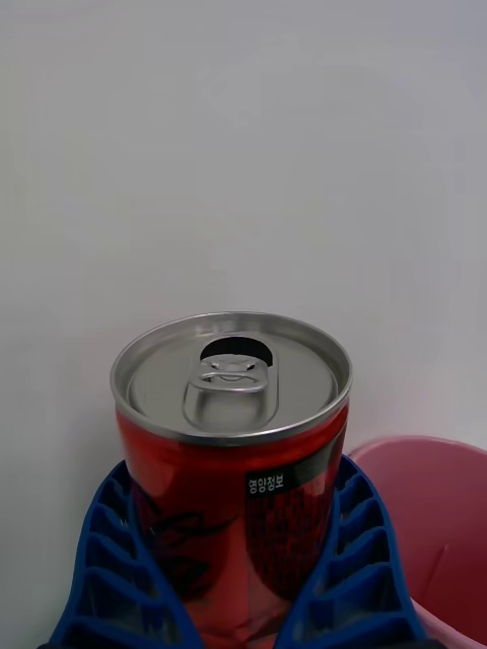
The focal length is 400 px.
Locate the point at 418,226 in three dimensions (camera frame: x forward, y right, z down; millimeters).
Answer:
(234, 104, -59)

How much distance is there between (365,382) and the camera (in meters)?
0.260

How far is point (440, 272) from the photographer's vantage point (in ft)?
0.854

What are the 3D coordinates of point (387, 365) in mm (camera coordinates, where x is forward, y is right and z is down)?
(266, 97, 26)

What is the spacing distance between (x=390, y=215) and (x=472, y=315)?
5.16 inches

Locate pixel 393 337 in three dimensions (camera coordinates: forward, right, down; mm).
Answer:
(258, 98, 7)

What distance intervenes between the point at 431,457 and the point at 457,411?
0.054 meters

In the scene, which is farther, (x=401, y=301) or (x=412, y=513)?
(x=412, y=513)

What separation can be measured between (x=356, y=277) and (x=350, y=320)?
26mm

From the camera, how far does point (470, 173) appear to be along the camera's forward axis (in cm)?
23.9

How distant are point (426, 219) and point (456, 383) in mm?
157

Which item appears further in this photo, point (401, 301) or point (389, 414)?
point (389, 414)

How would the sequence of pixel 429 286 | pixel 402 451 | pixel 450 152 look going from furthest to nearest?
pixel 402 451
pixel 429 286
pixel 450 152

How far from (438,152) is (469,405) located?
22.3cm

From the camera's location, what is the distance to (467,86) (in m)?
0.218

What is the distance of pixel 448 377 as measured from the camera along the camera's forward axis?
31.7cm

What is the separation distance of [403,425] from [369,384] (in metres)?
0.070

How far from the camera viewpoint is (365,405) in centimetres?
27.0

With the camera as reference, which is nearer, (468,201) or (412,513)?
(468,201)

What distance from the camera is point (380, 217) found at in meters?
0.223

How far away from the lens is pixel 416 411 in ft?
1.014

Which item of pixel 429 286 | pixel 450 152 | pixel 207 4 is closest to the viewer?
pixel 207 4

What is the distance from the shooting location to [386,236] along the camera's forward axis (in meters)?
0.228
